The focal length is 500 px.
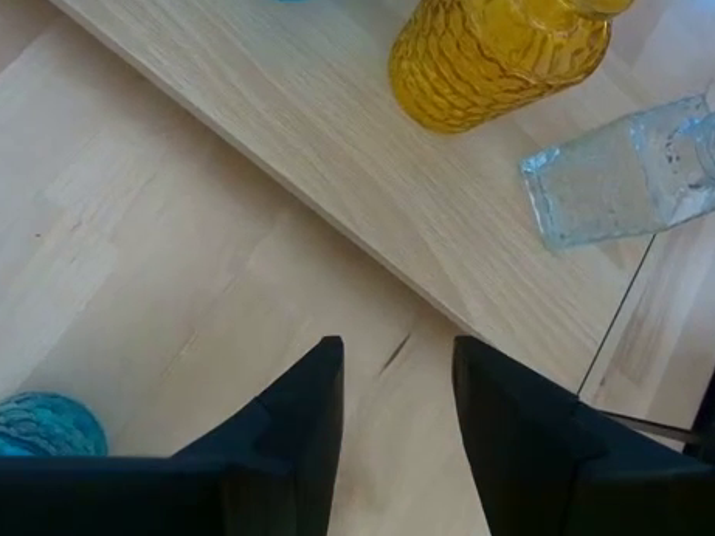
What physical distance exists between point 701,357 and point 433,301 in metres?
0.256

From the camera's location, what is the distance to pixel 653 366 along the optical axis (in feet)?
1.167

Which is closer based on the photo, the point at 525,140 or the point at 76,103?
the point at 76,103

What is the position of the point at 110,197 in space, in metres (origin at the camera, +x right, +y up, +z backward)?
(-0.118, 0.034, -0.237)

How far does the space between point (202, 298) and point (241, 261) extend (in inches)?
1.06

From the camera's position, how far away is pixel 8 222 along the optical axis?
0.221m

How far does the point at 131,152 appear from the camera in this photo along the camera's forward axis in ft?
0.793

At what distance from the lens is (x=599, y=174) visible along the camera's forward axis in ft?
0.748

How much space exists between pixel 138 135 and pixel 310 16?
101mm

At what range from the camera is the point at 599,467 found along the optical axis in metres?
0.057

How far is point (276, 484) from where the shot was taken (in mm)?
50

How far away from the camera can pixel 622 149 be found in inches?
8.44

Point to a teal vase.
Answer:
(5, 426)

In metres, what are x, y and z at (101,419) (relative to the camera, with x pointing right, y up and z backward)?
(-0.118, -0.070, -0.228)

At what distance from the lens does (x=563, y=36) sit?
180 millimetres

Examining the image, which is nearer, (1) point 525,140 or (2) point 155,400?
(2) point 155,400

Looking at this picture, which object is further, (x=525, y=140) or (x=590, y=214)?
(x=525, y=140)

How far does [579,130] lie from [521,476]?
266mm
